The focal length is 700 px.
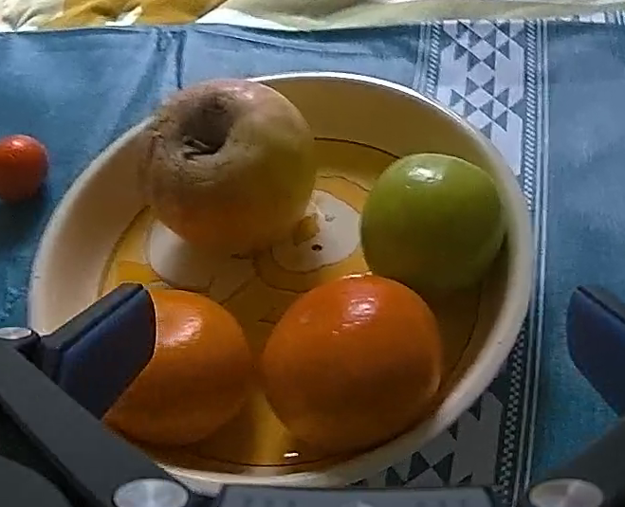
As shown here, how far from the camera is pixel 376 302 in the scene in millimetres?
228

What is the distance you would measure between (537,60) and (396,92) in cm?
9.4

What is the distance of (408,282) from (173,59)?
0.23 meters

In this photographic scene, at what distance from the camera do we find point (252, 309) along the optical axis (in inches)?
11.57

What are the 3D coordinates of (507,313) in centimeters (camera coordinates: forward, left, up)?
(24.0, -6.7, -2.2)

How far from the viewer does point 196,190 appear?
0.873 ft

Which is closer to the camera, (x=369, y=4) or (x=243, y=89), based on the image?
(x=243, y=89)

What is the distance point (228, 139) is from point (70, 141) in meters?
0.15

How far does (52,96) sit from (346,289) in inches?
10.61

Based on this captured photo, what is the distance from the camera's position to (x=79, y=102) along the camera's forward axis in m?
0.40

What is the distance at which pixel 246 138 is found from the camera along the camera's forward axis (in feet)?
0.88

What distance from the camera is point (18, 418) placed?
7.5cm

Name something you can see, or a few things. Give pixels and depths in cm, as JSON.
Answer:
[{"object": "bowl", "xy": [511, 226], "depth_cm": 26.0}]

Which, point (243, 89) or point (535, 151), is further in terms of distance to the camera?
point (535, 151)

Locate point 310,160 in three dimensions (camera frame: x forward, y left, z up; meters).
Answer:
(0.280, 0.001, 0.037)

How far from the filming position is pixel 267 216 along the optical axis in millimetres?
273

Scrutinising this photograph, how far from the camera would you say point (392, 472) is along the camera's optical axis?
9.76 inches
